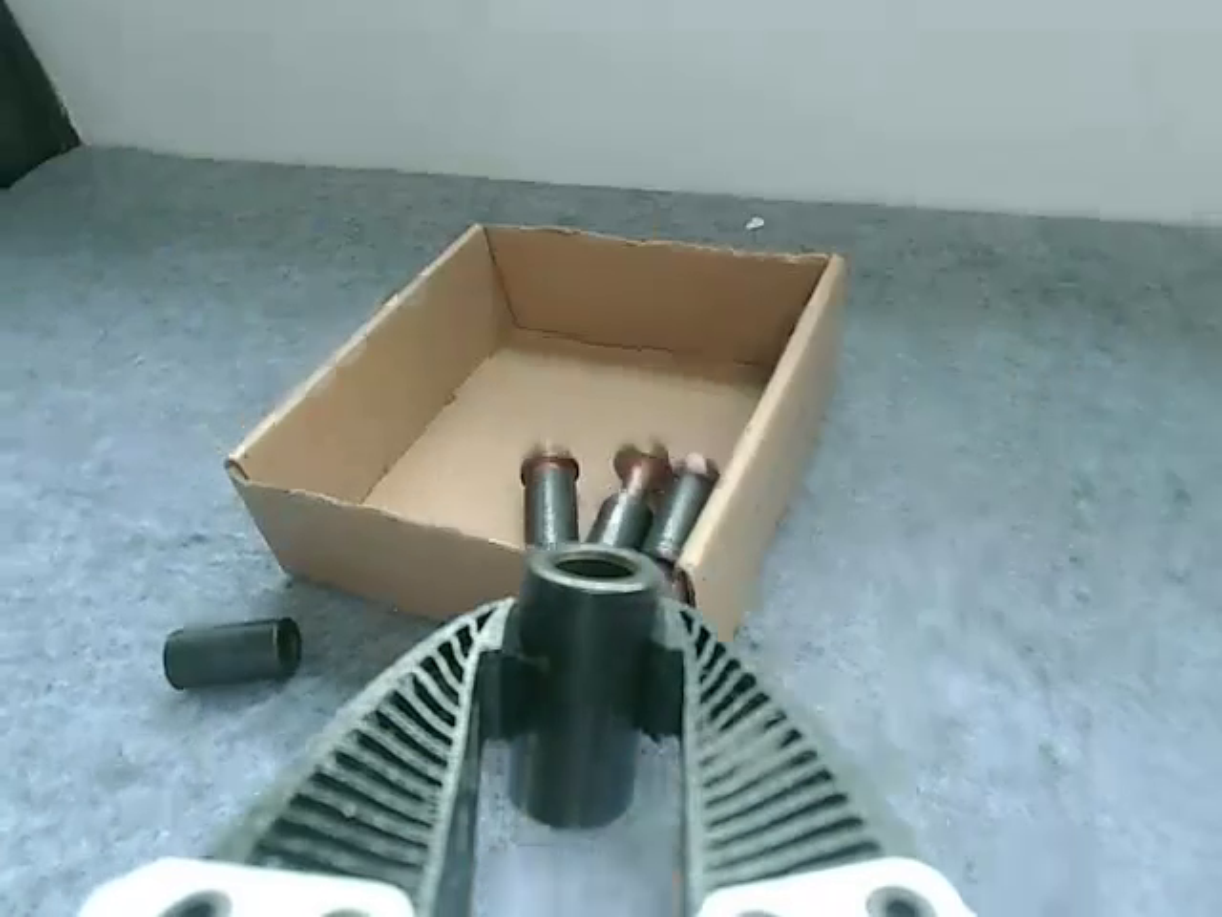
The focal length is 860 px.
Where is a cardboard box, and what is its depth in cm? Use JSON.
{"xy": [587, 342], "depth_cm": 37.2}
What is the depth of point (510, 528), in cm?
29.4
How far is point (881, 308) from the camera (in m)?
0.369
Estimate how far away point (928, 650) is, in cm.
24.0
